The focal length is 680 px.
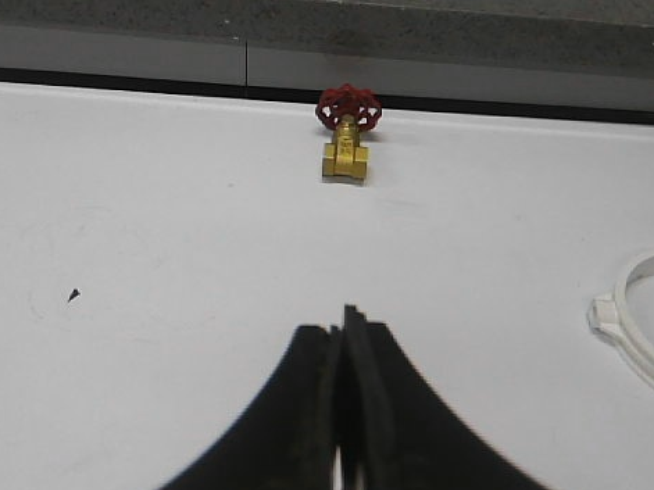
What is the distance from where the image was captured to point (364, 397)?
0.319 feet

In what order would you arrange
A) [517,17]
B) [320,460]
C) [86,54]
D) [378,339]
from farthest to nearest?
[86,54]
[517,17]
[378,339]
[320,460]

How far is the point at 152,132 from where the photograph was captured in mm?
541

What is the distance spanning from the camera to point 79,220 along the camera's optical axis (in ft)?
1.523

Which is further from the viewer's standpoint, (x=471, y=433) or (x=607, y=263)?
(x=607, y=263)

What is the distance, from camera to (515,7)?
0.535 meters

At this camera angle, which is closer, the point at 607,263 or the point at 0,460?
the point at 0,460

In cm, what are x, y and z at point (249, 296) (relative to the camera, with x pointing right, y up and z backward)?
(-4.8, -3.2, -42.5)

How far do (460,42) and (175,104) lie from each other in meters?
0.242

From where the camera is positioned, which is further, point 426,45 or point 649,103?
point 649,103

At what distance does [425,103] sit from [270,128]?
0.143 m

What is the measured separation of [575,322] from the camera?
0.428 m

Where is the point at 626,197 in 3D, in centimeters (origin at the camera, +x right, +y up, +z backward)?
(23.0, 3.6, -52.1)

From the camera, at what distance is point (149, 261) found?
441 millimetres

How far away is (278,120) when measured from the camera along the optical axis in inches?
22.28

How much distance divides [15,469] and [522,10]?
1.529 ft

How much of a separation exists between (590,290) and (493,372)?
0.339ft

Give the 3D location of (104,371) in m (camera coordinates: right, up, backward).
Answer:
(-0.121, -0.069, -0.380)

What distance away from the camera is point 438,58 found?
562 millimetres

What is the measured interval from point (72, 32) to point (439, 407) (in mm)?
540

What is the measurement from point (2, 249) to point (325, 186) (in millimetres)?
221

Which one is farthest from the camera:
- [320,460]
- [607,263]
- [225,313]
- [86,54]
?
[86,54]

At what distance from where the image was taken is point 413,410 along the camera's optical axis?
9.2 centimetres
